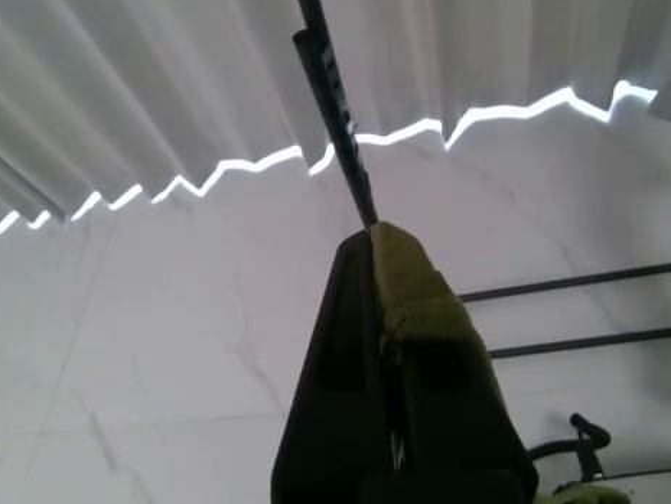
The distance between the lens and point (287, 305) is 1.195 metres.
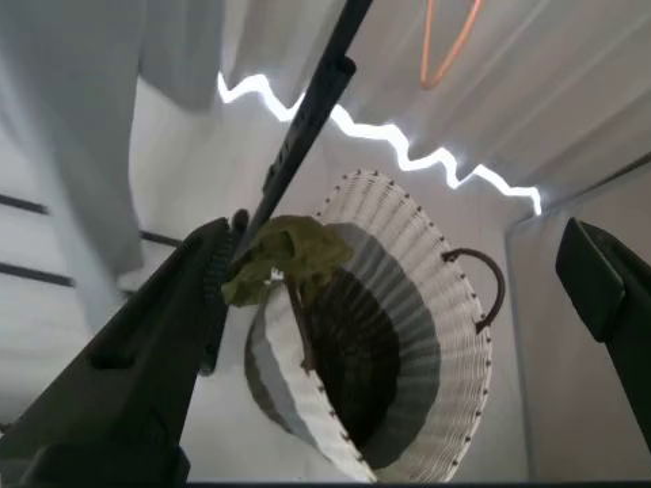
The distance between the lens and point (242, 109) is 1.274 metres.
